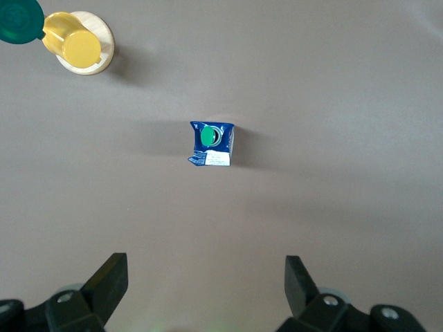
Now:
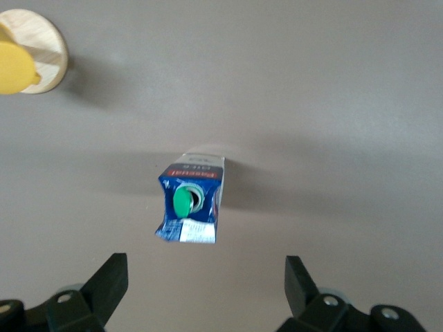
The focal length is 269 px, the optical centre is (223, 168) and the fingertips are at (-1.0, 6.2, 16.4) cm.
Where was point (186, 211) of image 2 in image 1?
[210, 140]
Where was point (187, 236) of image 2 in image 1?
[210, 162]
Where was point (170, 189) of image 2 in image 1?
[198, 130]
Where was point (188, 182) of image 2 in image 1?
[211, 125]
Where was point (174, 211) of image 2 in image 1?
[201, 143]
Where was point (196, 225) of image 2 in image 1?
[216, 154]
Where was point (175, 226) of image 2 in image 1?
[202, 155]
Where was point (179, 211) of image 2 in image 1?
[205, 142]
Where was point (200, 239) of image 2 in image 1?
[219, 163]
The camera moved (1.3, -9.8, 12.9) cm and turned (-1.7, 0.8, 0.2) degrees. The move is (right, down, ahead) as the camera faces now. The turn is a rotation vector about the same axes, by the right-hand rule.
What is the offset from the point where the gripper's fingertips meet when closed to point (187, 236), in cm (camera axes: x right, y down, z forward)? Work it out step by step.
Same point in image 1: (210, 162)
Lens distortion: small
With the camera's turn undone = (210, 162) rotated by (1.7, -0.8, -0.2) degrees = (206, 154)
Disparity in y = 154 − 236 = -82 px
Pixels from centre = 154 − 168 = -14 px
Depth = (focal length × move down − pixels from centre × move ahead) ÷ disparity = (269 × (-9.8) − (-14) × 12.9) ÷ (-82) = (-2636.2 − (-180.6)) ÷ (-82) = -2455.6 ÷ (-82) = 29.9 cm
Right of the camera = (x − centre x) × depth ÷ focal length = (187 − 223) × 29.9 ÷ 269 = -4.0 cm
Down from the camera = (y − centre y) × depth ÷ focal length = (236 − 168) × 29.9 ÷ 269 = 7.6 cm
From the fingertips = (right, down, depth) − fingertips = (-4.0, 7.6, 29.9) − (-1.0, 6.2, 16.4) = (-3.0, 1.4, 13.5) cm
Would closing now pinch that exact spot? no
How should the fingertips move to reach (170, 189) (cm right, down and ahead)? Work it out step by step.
Same point in image 1: (198, 130)
Lens distortion: small
With the camera's turn undone = (198, 130) rotated by (1.7, -0.8, -0.2) degrees = (194, 122)
Disparity in y = 122 − 189 = -67 px
Pixels from centre = 122 − 168 = -46 px
Depth = (focal length × move down − pixels from centre × move ahead) ÷ disparity = (269 × (-9.8) − (-46) × 12.9) ÷ (-67) = (-2636.2 − (-593.4)) ÷ (-67) = -2042.8 ÷ (-67) = 30.5 cm
Right of the camera = (x − centre x) × depth ÷ focal length = (170 − 223) × 30.5 ÷ 269 = -6.0 cm
Down from the camera = (y − centre y) × depth ÷ focal length = (189 − 168) × 30.5 ÷ 269 = 2.4 cm
From the fingertips = (right, down, depth) − fingertips = (-6.0, 2.4, 30.5) − (-1.0, 6.2, 16.4) = (-5.0, -3.8, 14.1) cm
Would closing now pinch that exact spot? no
